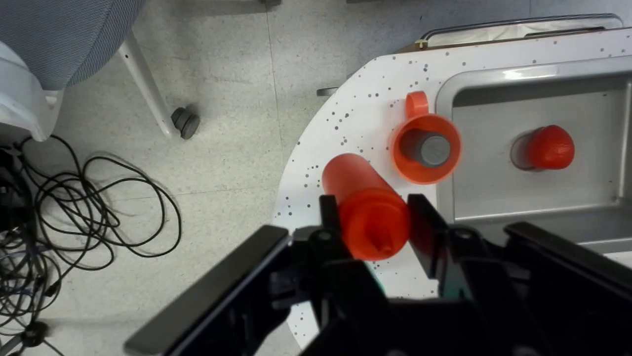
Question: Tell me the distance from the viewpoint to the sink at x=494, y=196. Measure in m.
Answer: Roughly 0.409 m

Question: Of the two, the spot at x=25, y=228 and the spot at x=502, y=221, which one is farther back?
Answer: The spot at x=25, y=228

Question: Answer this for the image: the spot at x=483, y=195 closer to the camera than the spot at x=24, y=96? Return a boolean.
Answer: False

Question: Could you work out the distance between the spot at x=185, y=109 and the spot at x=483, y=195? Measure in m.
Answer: Roughly 0.689 m

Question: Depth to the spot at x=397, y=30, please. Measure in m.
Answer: Roughly 0.838 m

